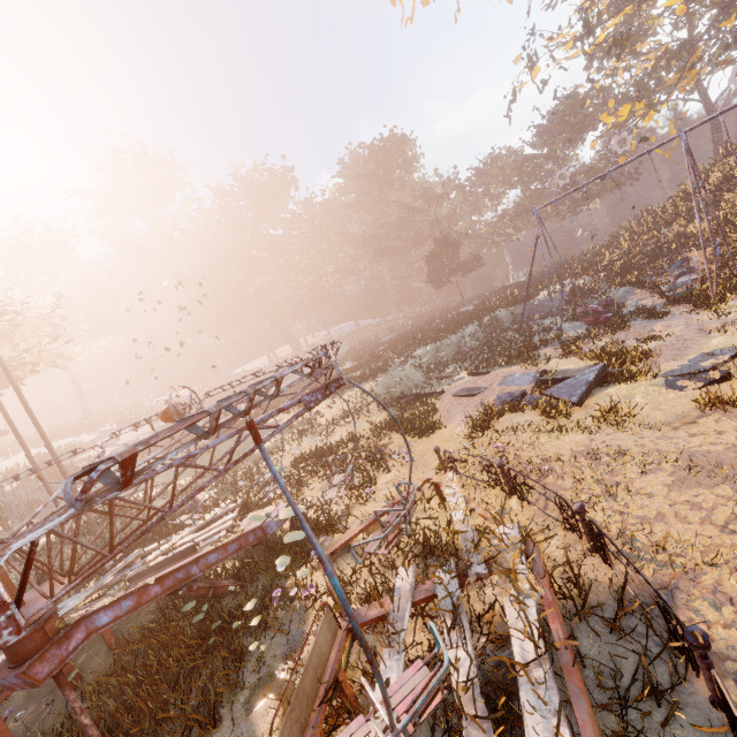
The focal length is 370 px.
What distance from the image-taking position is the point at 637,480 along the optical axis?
19.6ft

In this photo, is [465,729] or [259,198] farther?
[259,198]

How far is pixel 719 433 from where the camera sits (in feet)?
22.2

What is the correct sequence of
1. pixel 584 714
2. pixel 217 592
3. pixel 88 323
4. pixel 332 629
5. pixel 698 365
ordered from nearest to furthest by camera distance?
pixel 584 714
pixel 332 629
pixel 217 592
pixel 698 365
pixel 88 323

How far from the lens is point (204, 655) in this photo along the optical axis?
5910mm

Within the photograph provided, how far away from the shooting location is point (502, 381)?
14.7 metres

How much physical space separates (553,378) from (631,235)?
78.3 feet

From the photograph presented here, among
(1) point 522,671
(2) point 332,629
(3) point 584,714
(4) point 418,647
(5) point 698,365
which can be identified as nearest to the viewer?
(3) point 584,714

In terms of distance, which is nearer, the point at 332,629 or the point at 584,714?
the point at 584,714

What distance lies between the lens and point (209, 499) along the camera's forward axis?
13.6 meters

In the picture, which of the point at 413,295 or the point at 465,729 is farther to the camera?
the point at 413,295

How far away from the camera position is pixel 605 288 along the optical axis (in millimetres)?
23234

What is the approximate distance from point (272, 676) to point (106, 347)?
65366 millimetres

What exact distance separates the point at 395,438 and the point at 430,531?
6165 mm

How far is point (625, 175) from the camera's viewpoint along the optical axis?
156 feet

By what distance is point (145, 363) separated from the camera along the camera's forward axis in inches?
2291

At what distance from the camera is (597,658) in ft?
12.6

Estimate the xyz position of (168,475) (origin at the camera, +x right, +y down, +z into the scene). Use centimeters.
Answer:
(-1078, 575, 1988)

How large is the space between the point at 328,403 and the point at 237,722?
1619 centimetres

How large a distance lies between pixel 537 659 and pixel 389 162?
58.9 meters

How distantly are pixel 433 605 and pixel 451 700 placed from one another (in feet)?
4.18

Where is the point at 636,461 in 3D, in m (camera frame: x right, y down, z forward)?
(4.68, 1.62, 6.44)

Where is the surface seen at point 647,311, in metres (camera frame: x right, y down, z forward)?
(12.30, -2.51, 16.23)
